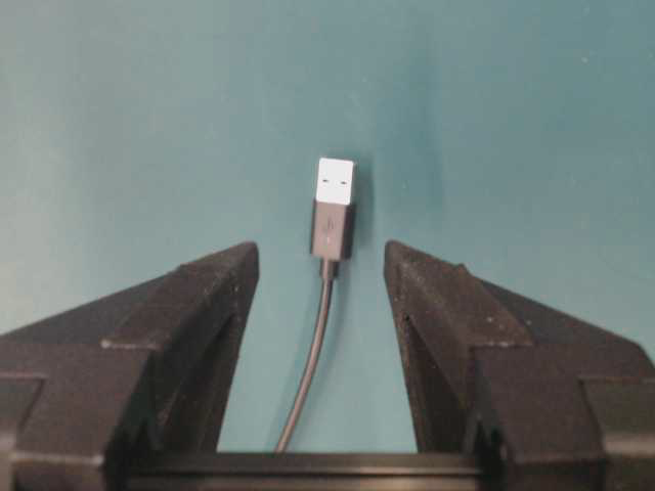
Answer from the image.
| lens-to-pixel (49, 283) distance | 9.2 inches |
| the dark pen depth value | Dark pen not found |
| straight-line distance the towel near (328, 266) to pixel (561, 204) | Not visible |
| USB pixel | (335, 195) |
